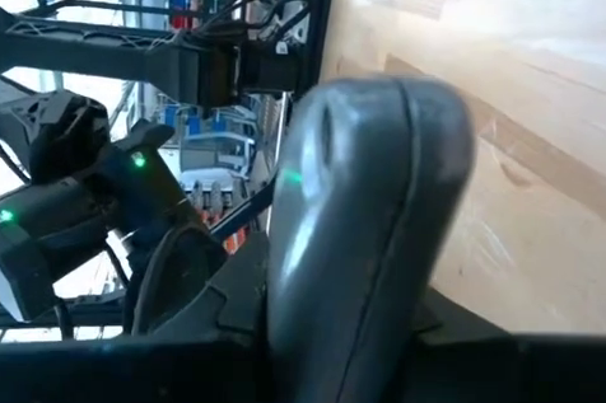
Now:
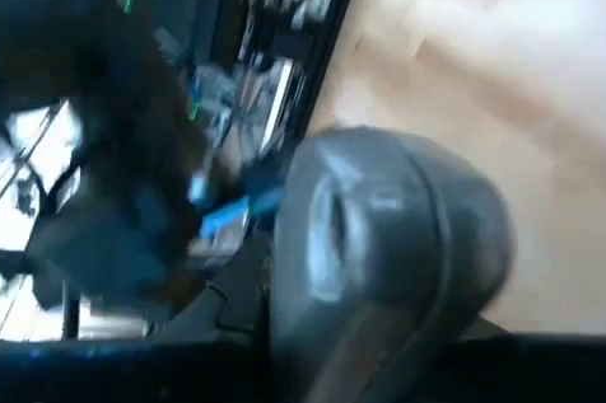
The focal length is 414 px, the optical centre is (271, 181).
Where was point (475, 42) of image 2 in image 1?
[427, 53]
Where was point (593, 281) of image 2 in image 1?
[547, 269]
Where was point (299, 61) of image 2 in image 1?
[290, 90]
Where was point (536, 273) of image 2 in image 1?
[502, 268]
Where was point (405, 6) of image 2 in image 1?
[369, 28]
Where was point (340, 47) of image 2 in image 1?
[324, 71]
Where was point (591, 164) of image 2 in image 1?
[530, 157]
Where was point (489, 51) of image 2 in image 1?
[439, 60]
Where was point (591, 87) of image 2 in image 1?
[520, 84]
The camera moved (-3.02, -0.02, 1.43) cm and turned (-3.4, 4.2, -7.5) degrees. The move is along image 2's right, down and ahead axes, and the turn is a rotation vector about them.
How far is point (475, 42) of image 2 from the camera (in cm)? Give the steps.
In image 1: (427, 53)
Lens distortion: small
Corrected for the turn = (427, 53) rotated by (3.4, -4.2, 7.5) degrees = (413, 49)
Shift in x = 413 - 475 = -62 px
Pixels from centre = 413 - 271 = 142 px
Depth = (focal length * move right - pixels from centre * move ahead) / shift = (414 * (-3.02) - 142 * 1.43) / (-62) = (-1250.28 - 203.06) / (-62) = -1453.34 / (-62) = 23.4 cm
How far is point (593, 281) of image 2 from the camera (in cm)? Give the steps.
In image 1: (547, 269)
Lens distortion: small
Corrected for the turn = (547, 269) rotated by (3.4, -4.2, 7.5) degrees = (491, 272)
Shift in x = 491 - 593 = -102 px
Pixels from centre = 491 - 271 = 220 px
Depth = (focal length * move right - pixels from centre * move ahead) / shift = (414 * (-3.02) - 220 * 1.43) / (-102) = (-1250.28 - 314.6) / (-102) = -1564.88 / (-102) = 15.3 cm
